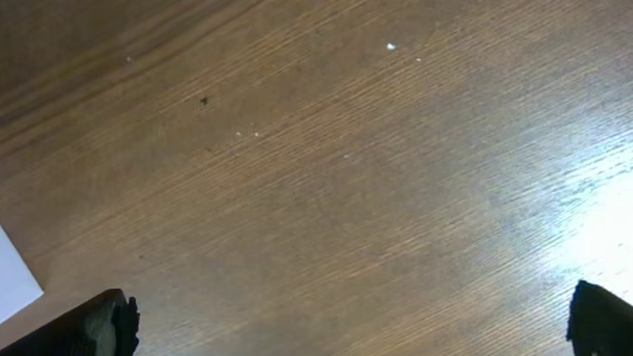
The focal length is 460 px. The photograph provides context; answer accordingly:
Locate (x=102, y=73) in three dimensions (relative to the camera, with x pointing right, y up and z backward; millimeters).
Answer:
(-138, 68, -293)

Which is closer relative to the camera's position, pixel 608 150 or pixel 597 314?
pixel 597 314

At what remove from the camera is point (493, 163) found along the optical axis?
28.5cm

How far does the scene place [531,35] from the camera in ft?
0.876

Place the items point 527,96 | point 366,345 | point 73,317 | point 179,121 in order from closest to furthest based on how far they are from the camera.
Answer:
point 73,317
point 527,96
point 179,121
point 366,345

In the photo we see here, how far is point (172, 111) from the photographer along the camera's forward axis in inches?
11.61

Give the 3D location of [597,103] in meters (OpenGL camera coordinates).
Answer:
(0.174, 0.046, -0.272)

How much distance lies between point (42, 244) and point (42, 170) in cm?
5.2

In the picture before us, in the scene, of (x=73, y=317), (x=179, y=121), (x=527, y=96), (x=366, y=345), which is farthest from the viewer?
(x=366, y=345)

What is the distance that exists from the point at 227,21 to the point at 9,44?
14.5 centimetres

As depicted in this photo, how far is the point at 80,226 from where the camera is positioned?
317 mm

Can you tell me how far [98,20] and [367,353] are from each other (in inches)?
11.15

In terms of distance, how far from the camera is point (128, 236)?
12.42 inches

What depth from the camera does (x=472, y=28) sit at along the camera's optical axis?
0.882 feet

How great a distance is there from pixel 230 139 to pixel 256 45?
0.062m

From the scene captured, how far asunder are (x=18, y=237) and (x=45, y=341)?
0.295 meters

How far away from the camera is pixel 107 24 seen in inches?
11.28

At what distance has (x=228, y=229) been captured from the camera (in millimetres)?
308

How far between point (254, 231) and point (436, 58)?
16.2 centimetres

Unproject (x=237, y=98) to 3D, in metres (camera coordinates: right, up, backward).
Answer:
(-0.050, 0.051, -0.290)

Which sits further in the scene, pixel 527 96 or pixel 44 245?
pixel 44 245

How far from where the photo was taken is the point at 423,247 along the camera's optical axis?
301mm

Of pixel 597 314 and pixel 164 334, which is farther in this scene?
pixel 164 334
